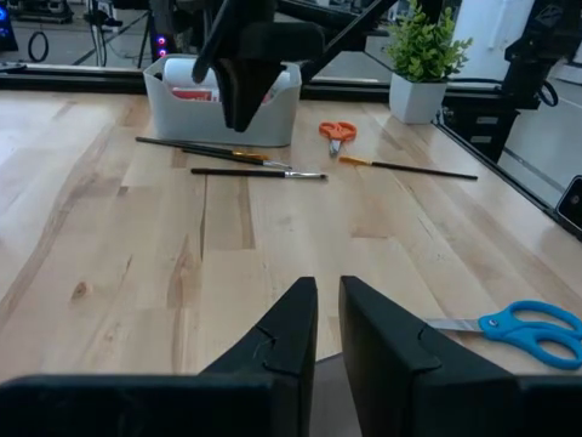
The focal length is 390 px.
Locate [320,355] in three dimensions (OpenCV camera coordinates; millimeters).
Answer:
(18, 82, 234)

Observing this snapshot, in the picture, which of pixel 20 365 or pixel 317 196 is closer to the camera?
pixel 20 365

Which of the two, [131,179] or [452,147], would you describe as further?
[452,147]

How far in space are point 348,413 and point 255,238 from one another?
169 mm

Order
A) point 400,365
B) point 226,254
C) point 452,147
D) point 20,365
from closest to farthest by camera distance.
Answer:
point 400,365 → point 20,365 → point 226,254 → point 452,147

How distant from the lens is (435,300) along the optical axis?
282mm

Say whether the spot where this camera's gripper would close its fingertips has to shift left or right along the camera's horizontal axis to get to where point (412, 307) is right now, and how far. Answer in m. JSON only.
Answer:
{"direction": "right", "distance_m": 0.075}

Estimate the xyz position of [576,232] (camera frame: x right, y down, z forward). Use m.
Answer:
(0.260, 0.013, 0.353)

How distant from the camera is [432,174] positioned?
17.90 inches

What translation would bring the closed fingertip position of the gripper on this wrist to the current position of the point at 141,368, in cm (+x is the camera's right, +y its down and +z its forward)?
(-9.5, 6.5, 11.1)

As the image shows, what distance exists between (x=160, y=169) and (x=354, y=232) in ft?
0.72

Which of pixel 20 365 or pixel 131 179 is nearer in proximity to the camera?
pixel 20 365

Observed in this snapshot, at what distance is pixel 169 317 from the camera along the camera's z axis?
0.25 m

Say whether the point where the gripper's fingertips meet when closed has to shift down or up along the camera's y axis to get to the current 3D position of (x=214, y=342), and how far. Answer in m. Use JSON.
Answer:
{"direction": "down", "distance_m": 0.056}

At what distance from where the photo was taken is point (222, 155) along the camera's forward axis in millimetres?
453

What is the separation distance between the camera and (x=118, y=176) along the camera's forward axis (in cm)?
40.4

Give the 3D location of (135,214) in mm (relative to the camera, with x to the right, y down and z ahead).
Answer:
(-138, -4, 349)

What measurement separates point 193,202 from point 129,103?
30.6 cm

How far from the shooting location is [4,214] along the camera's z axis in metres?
0.33

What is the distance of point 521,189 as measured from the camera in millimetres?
432

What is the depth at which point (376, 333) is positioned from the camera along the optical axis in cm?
7.4

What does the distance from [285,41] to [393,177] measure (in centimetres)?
20.5

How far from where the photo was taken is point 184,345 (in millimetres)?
236

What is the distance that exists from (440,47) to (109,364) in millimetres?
547

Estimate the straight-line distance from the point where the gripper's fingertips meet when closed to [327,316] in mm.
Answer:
160

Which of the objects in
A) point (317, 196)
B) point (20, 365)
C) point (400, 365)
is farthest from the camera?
point (317, 196)

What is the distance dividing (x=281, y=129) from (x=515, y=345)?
0.34 metres
